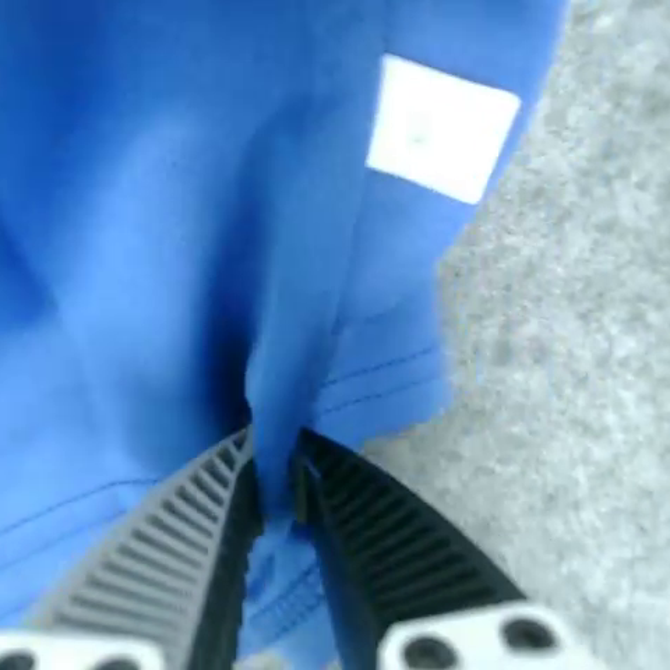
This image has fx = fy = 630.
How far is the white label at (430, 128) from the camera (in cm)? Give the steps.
True span ≈ 3.1 cm
Edges: (377, 112), (499, 151)
Span in the image = √((499 − 377)² + (151 − 112)²) = 128 px
Depth = focal length × true span / span in the image = 630 × 3.1 / 128 = 15.3 cm
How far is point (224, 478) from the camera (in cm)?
11.1
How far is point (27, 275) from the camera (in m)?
0.157
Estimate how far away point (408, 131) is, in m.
0.145
